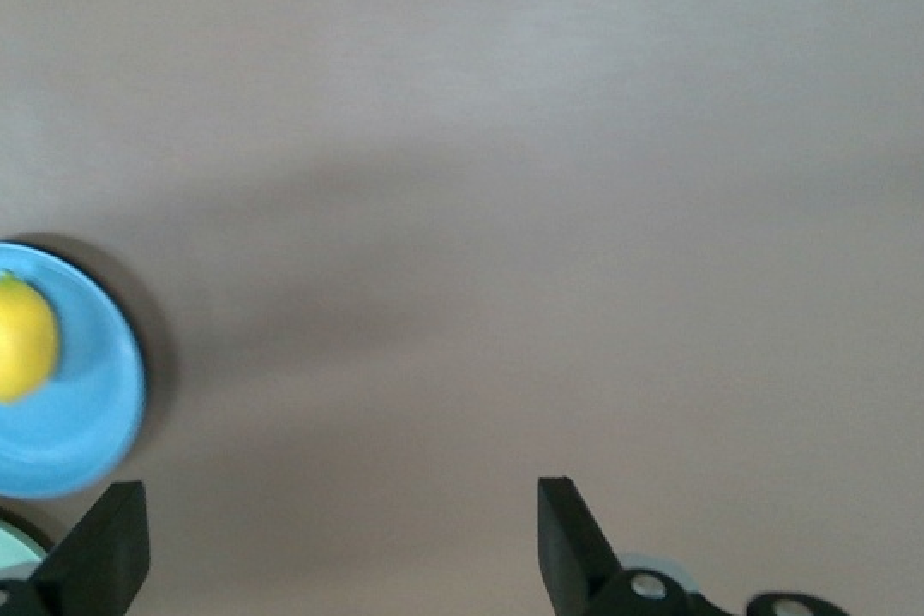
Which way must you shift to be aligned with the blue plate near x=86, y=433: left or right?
left
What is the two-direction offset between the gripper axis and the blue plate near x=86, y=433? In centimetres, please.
left 21.6, down 12.1
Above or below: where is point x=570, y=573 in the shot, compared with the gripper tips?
below
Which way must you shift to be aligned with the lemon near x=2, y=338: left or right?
left
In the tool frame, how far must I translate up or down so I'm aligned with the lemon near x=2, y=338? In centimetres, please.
down 3.3
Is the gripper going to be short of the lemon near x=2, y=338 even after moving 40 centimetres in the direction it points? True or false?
false
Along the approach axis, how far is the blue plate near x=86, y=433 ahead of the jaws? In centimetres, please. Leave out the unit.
33.0
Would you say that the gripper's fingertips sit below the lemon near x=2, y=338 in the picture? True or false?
true
